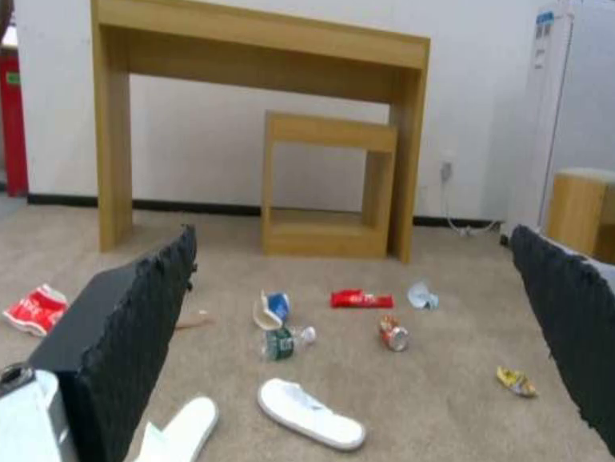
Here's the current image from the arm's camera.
Query: depth of the white fridge at <588, 107>
Result: Approx. 1.90 m.
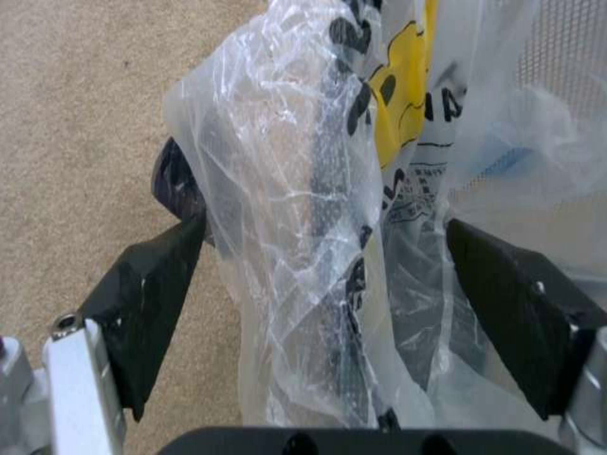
Query: depth of the point at <27, 200>
Result: Approx. 0.34 m.
